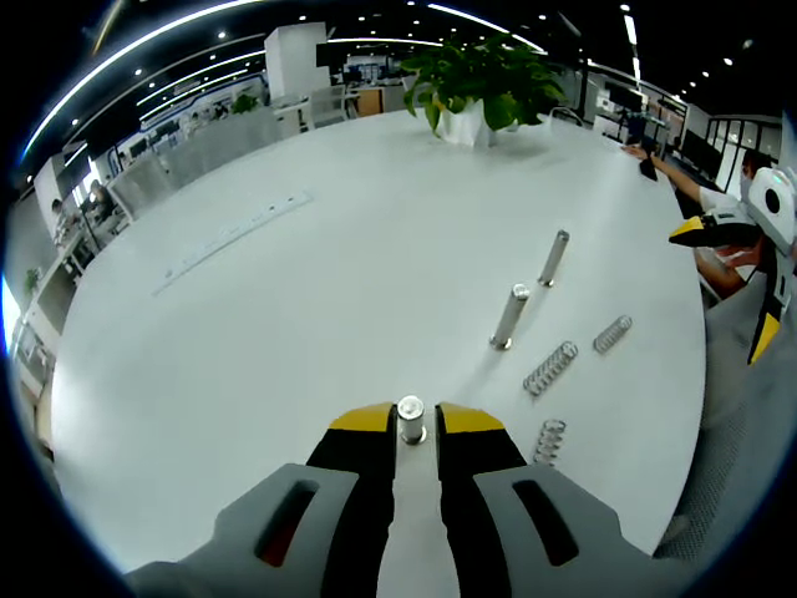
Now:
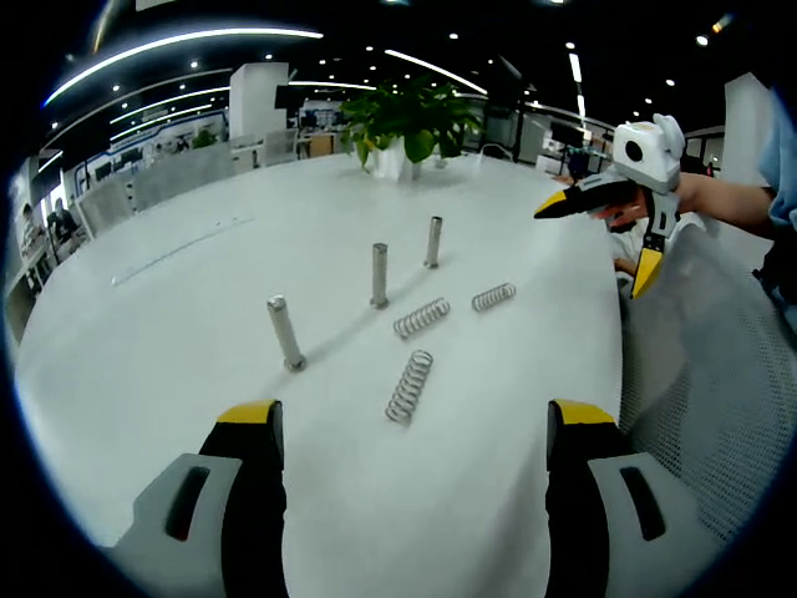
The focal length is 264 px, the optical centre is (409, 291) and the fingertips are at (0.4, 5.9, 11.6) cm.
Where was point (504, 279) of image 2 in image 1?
[621, 312]
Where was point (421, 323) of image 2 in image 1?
[551, 375]
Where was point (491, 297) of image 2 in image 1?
[612, 335]
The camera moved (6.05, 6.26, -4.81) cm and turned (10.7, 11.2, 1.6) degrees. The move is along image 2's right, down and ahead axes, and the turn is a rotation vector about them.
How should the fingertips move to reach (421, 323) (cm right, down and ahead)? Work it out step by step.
In image 1: (551, 375)
Lens distortion: too large to triangulate
Estimated depth ≈ 22.2 cm
Right of the camera = (x − centre x) × depth ÷ focal length = (421 − 409) × 22.2 ÷ 264 = 1.0 cm
Down from the camera = (y − centre y) × depth ÷ focal length = (323 − 291) × 22.2 ÷ 264 = 2.7 cm
Offset = (right, down, depth) − fingertips = (1.0, 2.7, 22.2) − (0.4, 5.9, 11.6) = (0.6, -3.2, 10.6) cm
If I closed now, would that point be between the fingertips? no
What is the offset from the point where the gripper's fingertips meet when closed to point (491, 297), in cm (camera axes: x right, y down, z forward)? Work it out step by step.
In image 1: (612, 335)
Lens distortion: too large to triangulate
Estimated depth ≈ 24.6 cm
Right of the camera ≈ 7.9 cm
Down from the camera ≈ 0.6 cm
Offset = (right, down, depth) − fingertips = (7.9, 0.6, 24.6) − (0.4, 5.9, 11.6) = (7.5, -5.3, 13.0) cm
If I closed now, would that point be between the fingertips? no
